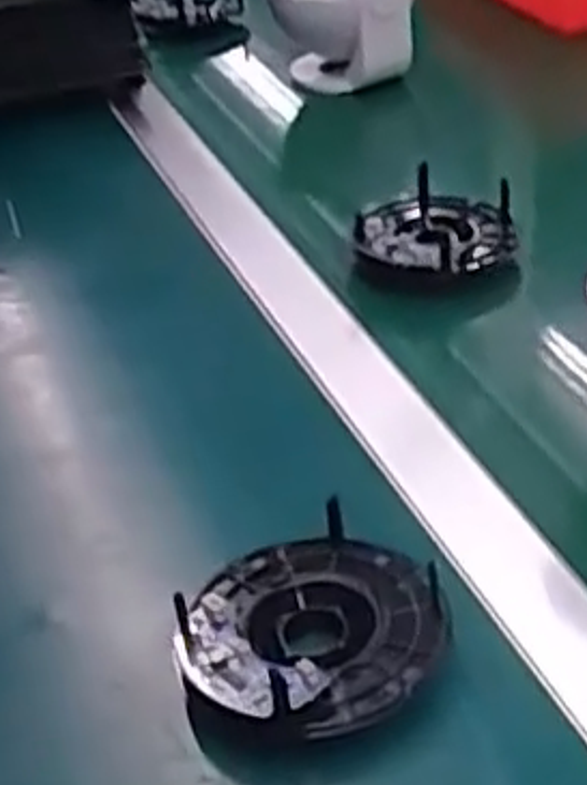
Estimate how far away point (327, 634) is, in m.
0.46
